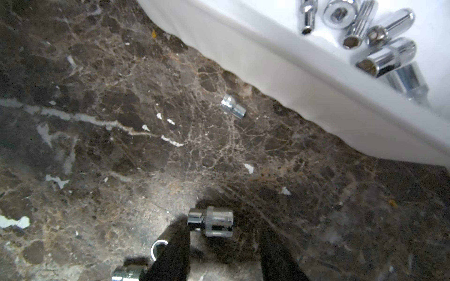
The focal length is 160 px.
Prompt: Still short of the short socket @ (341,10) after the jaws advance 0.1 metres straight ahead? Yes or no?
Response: no

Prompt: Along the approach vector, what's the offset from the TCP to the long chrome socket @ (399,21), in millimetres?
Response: In the gripper's forward direction, the gap from the tips to the long chrome socket @ (399,21) measures 61 millimetres.

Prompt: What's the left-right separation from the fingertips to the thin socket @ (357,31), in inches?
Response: I need to move sideways to line up with the thin socket @ (357,31), and the move is 3.4 inches to the right.

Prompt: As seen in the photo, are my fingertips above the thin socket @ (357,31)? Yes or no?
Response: No.

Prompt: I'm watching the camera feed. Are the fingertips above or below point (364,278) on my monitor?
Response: In the frame, the fingertips are above point (364,278).

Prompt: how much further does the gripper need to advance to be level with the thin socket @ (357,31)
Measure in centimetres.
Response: The approach-axis offset between the TCP and the thin socket @ (357,31) is 6.0 centimetres.

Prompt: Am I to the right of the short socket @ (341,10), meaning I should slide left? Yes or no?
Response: no

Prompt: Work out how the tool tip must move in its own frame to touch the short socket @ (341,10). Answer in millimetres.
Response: In the end effector's own frame, reaching the short socket @ (341,10) takes a move of 78 millimetres to the right, 115 millimetres up and 69 millimetres forward.

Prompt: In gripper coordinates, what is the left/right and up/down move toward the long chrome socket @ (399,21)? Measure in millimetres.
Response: The in-plane displacement from the gripper axis to the long chrome socket @ (399,21) amounts to 111 millimetres to the right and 108 millimetres up.

